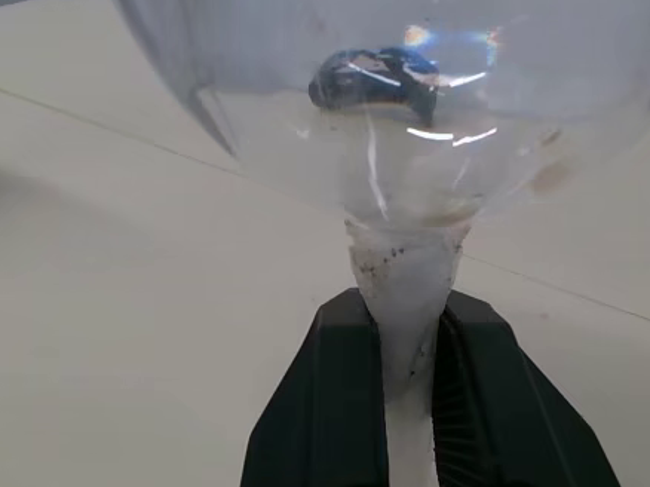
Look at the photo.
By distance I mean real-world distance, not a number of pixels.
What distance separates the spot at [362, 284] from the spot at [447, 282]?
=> About 0.4 inches apart.
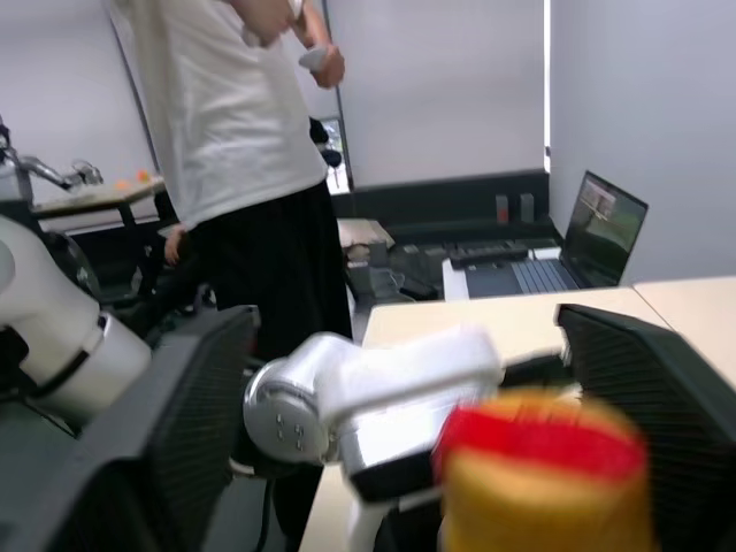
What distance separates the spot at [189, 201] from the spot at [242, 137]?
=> About 6.4 inches apart.
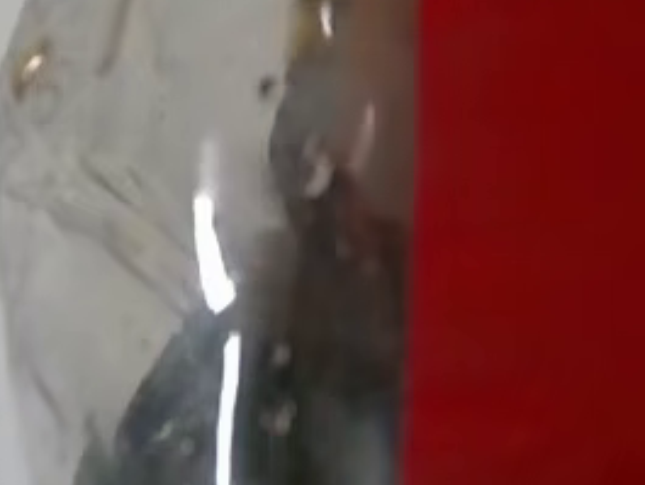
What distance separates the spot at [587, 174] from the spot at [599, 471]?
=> About 1.8 inches apart.
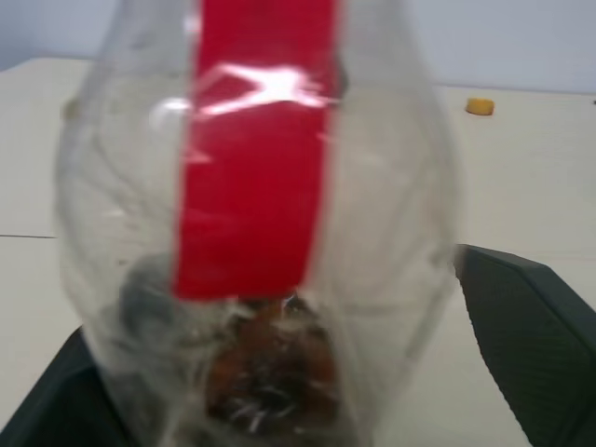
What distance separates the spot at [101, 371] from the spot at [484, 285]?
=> About 3.1 inches apart.
